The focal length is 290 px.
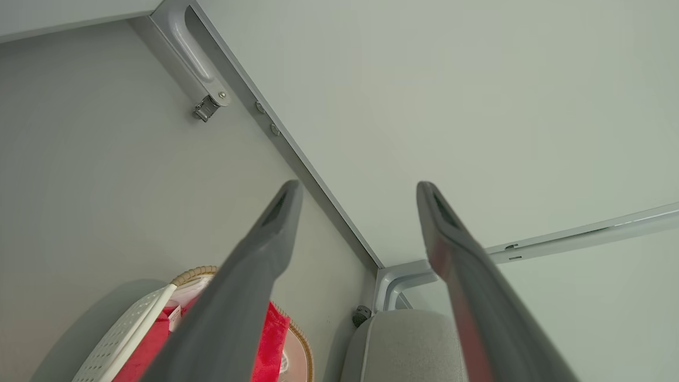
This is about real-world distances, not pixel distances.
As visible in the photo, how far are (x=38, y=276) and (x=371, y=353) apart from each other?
622 mm

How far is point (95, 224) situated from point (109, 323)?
14.3 centimetres

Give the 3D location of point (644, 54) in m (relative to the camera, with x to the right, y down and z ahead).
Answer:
(0.550, -0.244, 0.448)

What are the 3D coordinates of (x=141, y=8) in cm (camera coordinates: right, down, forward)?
(-34.5, -31.7, 47.5)

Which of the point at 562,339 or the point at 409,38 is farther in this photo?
the point at 562,339

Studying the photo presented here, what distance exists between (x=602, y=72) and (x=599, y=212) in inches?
14.78

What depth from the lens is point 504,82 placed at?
1.806 ft

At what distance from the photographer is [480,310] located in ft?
0.21

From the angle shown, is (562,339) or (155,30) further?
(562,339)

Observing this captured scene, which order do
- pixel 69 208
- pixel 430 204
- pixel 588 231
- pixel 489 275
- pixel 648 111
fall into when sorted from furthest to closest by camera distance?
pixel 588 231 > pixel 648 111 > pixel 69 208 > pixel 430 204 > pixel 489 275

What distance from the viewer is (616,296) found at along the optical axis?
82.1 cm

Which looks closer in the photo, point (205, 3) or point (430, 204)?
point (430, 204)

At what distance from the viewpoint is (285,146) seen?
861 mm

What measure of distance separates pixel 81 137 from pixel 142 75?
0.593 feet

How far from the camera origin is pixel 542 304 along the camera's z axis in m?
0.92

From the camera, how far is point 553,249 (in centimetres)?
77.8

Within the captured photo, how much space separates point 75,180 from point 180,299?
240mm

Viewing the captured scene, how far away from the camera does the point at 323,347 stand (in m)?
0.74

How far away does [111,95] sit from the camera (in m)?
0.49

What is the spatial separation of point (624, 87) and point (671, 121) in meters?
0.13

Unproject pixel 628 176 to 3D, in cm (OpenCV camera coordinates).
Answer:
(66.2, -3.2, 60.1)

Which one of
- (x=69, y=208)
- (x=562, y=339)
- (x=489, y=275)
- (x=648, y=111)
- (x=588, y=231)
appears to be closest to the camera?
(x=489, y=275)

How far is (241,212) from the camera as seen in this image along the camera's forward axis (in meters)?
0.66
